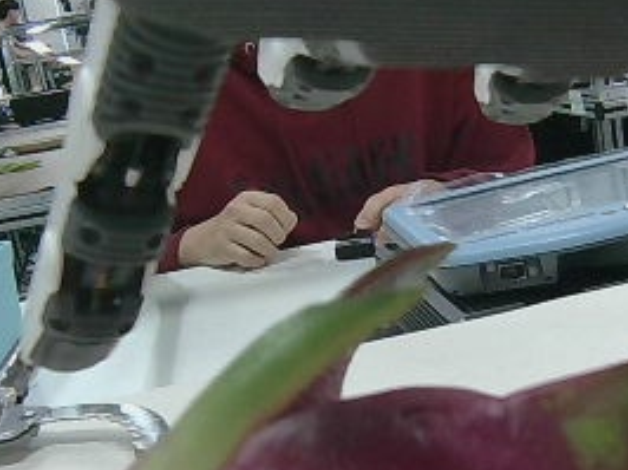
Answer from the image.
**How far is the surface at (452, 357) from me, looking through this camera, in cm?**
47.9

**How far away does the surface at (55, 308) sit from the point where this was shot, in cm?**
15.4

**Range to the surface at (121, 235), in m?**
0.146

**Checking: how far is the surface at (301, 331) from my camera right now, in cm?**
12.9

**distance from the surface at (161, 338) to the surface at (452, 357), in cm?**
50.3

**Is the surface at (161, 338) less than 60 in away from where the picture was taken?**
Yes.

